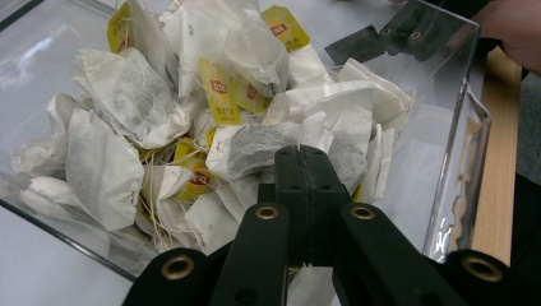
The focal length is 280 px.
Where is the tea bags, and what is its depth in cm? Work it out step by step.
Position in the image: (160, 109)
Edges: (88, 50), (172, 139)
Size in pixels = sqrt((172 - 88)^2 + (139 - 50)^2) = 122 px
True size: about 5.4 cm
Depth = focal length * true size / size in pixels = 280 * 5.4 / 122 = 12.4 cm
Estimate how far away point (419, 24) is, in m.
0.17
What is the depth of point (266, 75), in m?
0.13
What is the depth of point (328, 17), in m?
0.26
